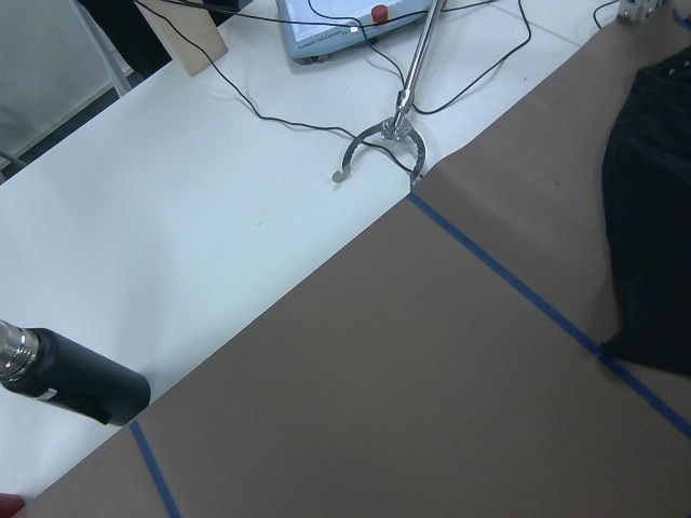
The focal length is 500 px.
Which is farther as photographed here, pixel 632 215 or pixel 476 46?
pixel 476 46

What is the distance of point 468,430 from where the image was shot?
462mm

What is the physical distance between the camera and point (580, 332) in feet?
1.568

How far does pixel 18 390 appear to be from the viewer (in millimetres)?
524

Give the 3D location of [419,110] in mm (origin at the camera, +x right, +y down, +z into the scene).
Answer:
(117, -242, 803)

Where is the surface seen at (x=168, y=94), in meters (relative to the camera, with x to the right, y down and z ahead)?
(-0.348, -0.330, 0.988)

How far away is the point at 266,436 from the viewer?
0.505 m

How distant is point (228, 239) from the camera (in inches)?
30.37

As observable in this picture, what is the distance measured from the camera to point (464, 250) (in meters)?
0.548

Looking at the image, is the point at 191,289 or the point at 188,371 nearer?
the point at 188,371

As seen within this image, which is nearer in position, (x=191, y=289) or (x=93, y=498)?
(x=93, y=498)

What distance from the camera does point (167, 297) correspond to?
29.35 inches

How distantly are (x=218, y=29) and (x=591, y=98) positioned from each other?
77.4 cm

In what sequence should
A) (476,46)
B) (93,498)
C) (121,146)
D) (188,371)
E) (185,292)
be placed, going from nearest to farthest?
(93,498)
(188,371)
(185,292)
(476,46)
(121,146)

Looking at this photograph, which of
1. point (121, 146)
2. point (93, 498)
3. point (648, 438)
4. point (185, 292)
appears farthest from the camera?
point (121, 146)

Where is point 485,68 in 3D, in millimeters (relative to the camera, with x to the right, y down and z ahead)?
(226, -314, 814)

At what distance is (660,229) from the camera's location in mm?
502

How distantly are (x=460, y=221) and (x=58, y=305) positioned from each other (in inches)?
25.02

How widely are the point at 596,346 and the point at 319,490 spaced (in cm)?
29.1

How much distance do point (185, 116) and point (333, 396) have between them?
0.662 metres

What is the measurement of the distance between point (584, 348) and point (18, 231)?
930mm

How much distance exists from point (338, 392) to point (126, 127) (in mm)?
733

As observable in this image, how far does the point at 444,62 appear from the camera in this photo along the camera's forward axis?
2.765 ft
